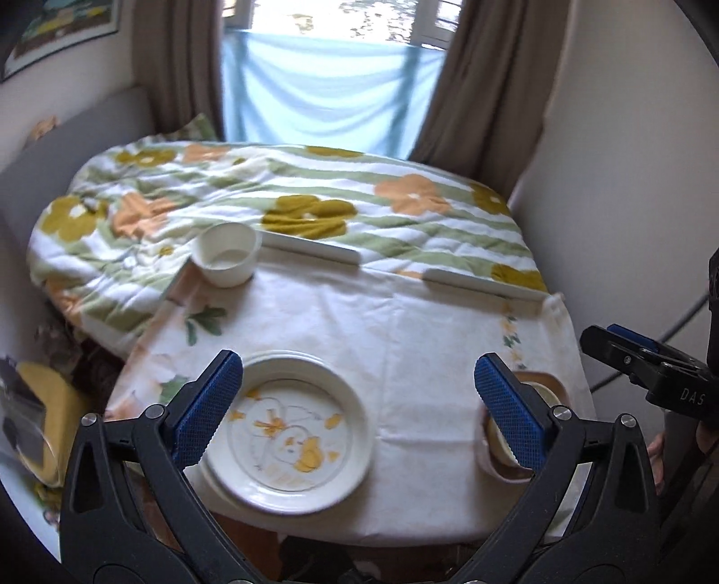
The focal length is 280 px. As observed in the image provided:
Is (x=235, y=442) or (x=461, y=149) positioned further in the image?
(x=461, y=149)

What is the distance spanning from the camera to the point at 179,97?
3.381 ft

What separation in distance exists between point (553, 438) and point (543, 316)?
0.459 m

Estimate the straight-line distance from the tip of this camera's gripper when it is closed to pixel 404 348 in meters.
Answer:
0.246

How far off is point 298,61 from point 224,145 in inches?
22.64

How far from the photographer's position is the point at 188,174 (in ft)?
2.787

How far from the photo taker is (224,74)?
1.081 meters

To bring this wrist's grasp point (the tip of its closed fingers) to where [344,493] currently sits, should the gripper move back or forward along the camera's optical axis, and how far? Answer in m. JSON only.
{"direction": "forward", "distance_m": 0.066}

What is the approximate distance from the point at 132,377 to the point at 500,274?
906mm

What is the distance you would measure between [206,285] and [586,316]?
3.229 feet

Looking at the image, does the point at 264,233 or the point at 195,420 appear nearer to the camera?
the point at 195,420

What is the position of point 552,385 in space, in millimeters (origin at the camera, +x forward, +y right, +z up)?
(277, 253, -144)

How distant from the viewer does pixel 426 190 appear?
1.015m

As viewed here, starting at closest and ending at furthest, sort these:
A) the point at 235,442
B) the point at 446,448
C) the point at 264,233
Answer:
the point at 235,442, the point at 446,448, the point at 264,233

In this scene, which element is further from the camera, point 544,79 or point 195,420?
point 544,79

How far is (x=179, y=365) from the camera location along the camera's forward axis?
0.287 meters

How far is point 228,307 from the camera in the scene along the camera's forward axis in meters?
0.362

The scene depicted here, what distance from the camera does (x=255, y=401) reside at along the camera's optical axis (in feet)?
0.867

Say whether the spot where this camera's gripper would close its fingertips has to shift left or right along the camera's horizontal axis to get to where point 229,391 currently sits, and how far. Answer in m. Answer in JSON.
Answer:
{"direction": "left", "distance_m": 0.050}

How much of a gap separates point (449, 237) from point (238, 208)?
682 millimetres

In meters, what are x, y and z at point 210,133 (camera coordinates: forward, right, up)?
(1.226, -0.835, 0.794)

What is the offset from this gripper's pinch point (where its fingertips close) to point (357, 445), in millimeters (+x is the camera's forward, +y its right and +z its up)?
(116, -2, -142)

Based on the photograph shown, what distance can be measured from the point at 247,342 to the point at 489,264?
0.730m

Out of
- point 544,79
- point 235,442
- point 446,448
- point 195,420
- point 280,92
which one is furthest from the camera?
point 280,92

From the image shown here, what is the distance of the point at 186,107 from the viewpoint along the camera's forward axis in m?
1.097

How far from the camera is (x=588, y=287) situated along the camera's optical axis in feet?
2.141

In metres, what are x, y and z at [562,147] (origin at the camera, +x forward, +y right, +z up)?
(0.812, 0.830, 0.526)
